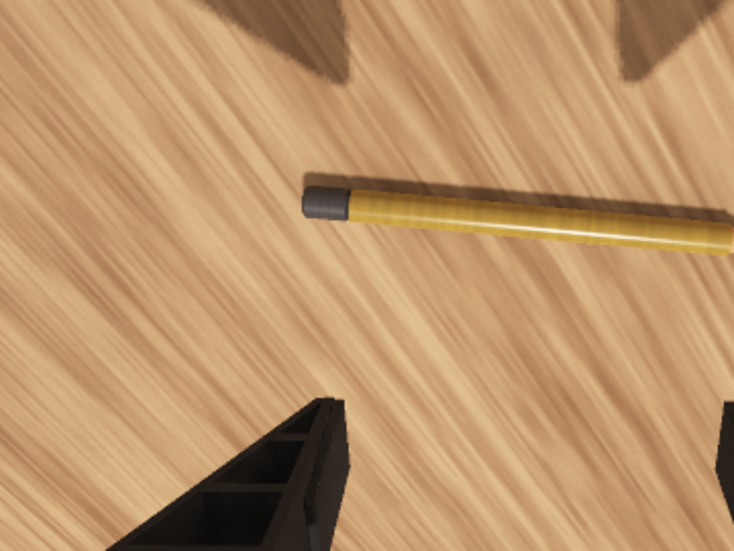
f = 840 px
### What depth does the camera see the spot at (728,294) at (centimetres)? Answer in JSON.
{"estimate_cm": 23.4}

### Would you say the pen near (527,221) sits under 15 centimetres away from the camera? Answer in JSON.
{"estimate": false}

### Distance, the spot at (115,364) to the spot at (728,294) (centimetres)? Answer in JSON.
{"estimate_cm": 18.8}

